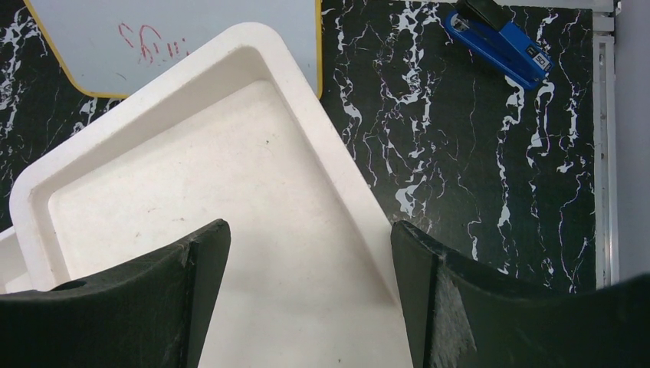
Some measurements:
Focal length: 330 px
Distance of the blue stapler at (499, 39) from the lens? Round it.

42 cm

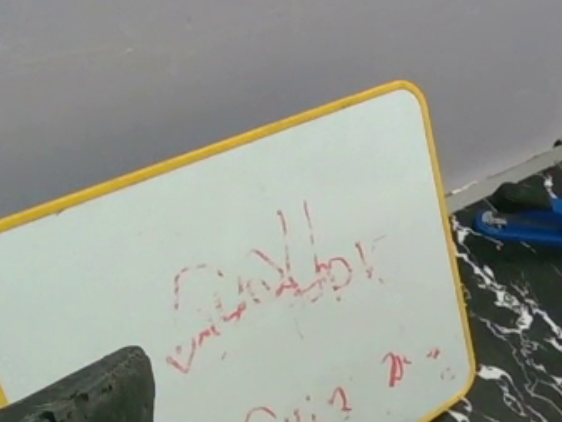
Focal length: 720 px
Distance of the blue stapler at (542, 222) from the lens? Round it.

77 cm

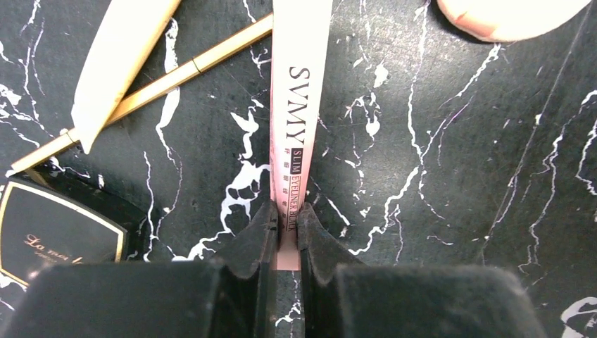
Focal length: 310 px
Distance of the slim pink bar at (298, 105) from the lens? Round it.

10 cm

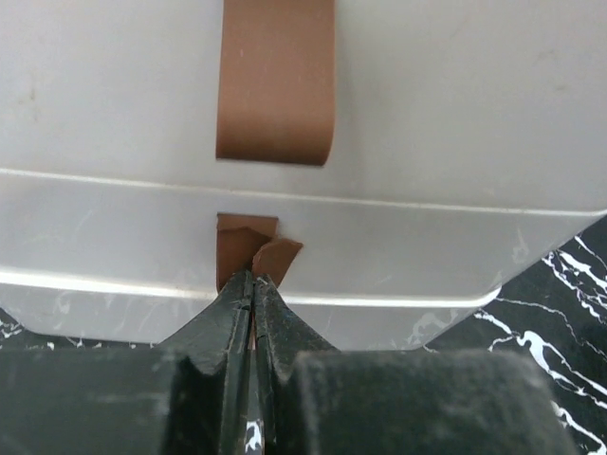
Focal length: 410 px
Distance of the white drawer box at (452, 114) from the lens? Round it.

11 cm

